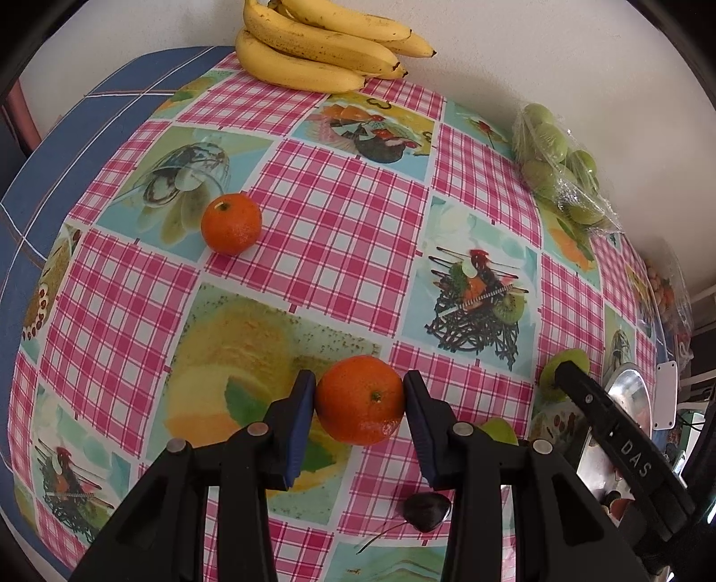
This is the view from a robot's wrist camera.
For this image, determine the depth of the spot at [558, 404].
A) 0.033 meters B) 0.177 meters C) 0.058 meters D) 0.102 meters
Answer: B
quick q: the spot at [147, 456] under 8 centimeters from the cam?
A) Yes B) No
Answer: B
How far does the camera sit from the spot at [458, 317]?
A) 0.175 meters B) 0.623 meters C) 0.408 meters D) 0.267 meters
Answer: A
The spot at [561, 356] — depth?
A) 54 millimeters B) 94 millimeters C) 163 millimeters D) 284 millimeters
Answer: C
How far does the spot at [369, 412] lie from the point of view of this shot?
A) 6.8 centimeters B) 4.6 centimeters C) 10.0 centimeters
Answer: C
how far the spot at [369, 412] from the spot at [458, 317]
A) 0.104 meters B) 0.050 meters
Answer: A
